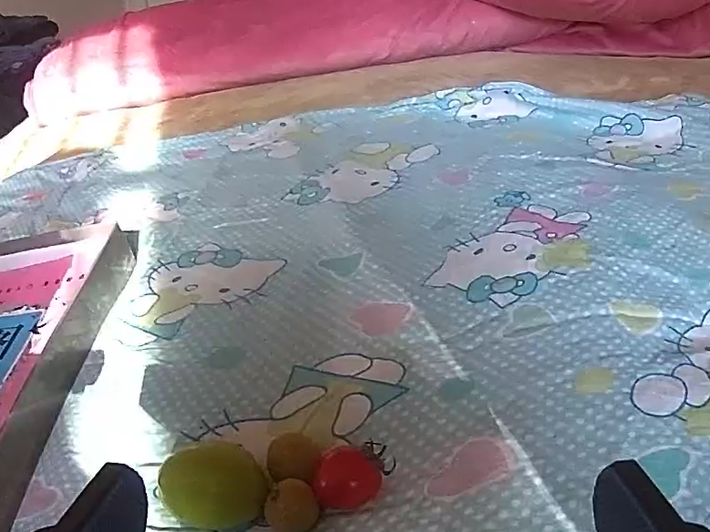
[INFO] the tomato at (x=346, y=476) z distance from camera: 8.6 in
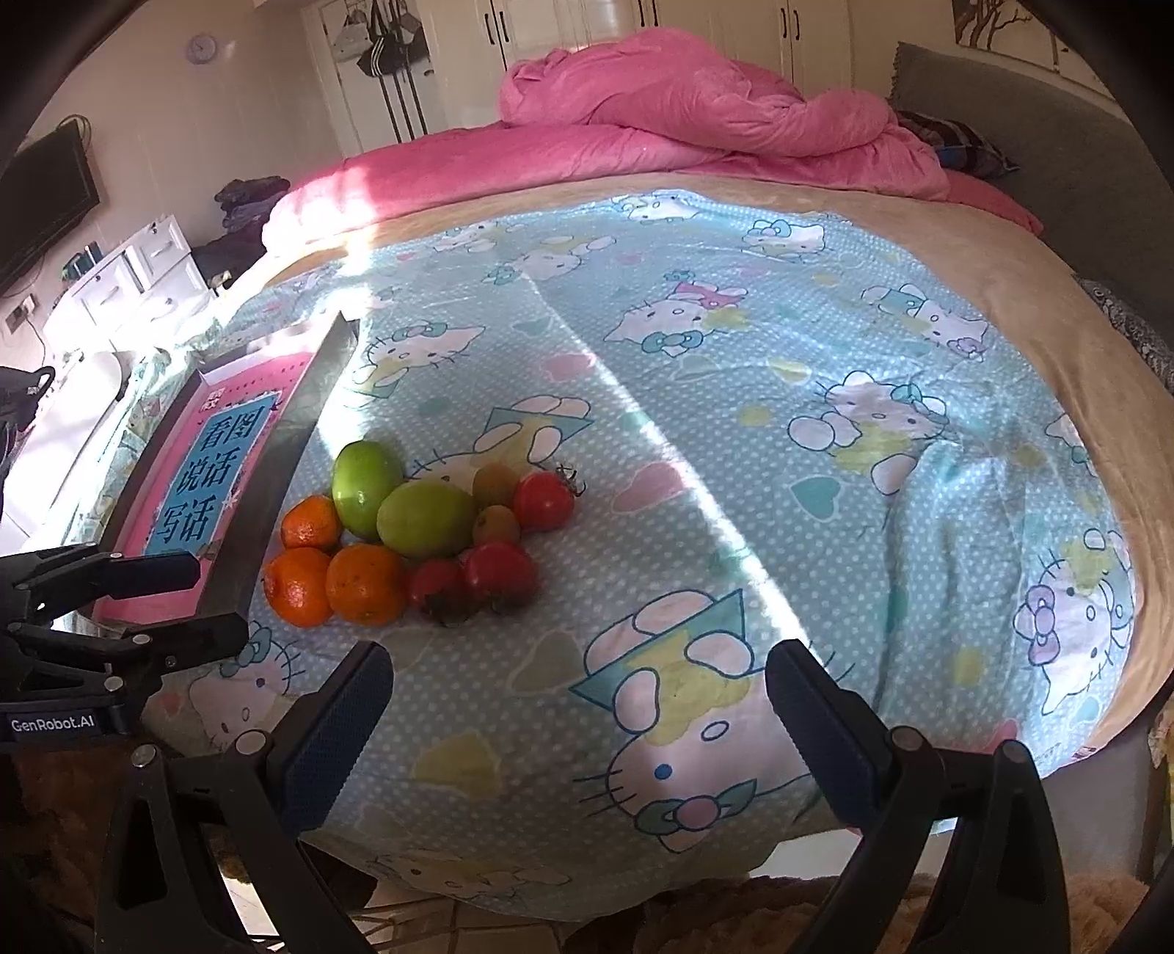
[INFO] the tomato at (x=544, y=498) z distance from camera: 8.0 in
